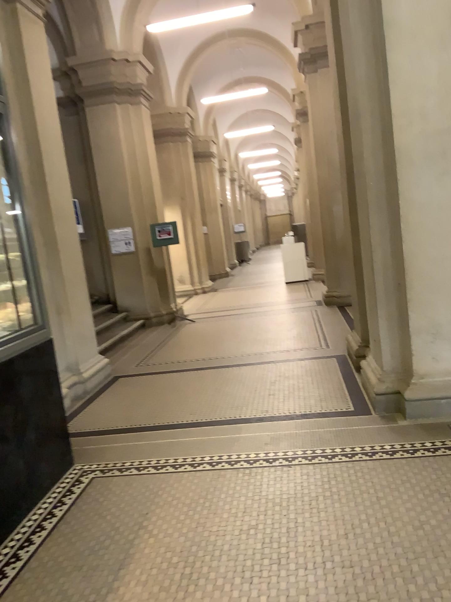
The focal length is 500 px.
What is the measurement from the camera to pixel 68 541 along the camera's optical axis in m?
2.61

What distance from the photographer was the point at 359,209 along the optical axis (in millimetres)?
3785

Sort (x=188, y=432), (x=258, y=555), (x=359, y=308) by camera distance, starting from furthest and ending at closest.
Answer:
(x=359, y=308)
(x=188, y=432)
(x=258, y=555)

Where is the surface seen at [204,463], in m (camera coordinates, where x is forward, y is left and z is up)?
(3.29, 0.15, -1.08)

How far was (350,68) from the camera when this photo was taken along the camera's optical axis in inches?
143

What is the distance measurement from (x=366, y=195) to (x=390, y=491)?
6.73 feet

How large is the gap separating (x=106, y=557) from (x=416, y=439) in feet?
6.54

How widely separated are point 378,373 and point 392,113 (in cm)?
189

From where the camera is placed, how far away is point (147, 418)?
4.23 metres

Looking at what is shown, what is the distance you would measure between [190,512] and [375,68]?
121 inches

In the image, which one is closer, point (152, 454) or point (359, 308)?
point (152, 454)

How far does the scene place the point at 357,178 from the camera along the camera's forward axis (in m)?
3.73

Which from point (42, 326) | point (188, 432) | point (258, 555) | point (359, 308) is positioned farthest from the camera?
point (359, 308)

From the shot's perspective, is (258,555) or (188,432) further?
(188,432)

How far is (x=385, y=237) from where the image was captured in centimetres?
361

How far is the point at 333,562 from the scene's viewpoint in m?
2.17

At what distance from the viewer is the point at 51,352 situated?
11.4ft

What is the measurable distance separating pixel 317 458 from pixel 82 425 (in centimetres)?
210

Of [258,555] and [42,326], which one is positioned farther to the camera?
[42,326]

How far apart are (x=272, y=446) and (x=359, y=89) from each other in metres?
2.58

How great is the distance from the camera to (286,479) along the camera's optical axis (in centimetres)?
294

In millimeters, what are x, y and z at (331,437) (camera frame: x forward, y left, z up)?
(3420, -718, -946)

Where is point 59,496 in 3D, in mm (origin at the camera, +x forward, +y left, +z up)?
(3064, 1029, -1208)
